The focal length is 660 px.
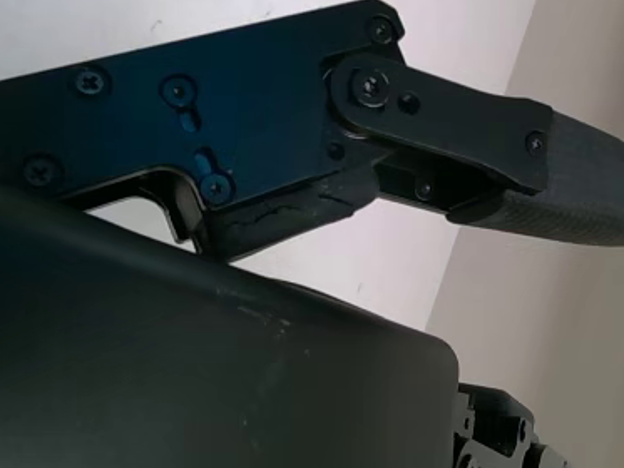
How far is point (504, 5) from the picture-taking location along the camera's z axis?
2.248 feet

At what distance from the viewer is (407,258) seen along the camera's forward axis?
643mm

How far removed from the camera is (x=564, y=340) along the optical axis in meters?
0.762

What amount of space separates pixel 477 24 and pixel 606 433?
18.54 inches

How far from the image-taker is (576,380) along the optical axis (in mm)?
744

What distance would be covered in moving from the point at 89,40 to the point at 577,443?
0.670m

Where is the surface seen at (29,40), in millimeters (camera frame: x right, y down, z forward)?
(-104, -72, 256)

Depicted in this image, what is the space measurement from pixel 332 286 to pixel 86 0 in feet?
0.993

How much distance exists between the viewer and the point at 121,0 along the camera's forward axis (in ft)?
0.924

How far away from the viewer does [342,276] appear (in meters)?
0.530

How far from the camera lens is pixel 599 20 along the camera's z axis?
0.880m

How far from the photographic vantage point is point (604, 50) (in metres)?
0.875

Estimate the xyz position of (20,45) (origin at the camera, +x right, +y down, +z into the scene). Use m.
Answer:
(-0.106, -0.070, 0.253)

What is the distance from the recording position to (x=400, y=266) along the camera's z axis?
63.5cm

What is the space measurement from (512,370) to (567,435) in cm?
9.3

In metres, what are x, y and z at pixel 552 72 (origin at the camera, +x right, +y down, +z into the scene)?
(0.332, -0.223, 0.861)
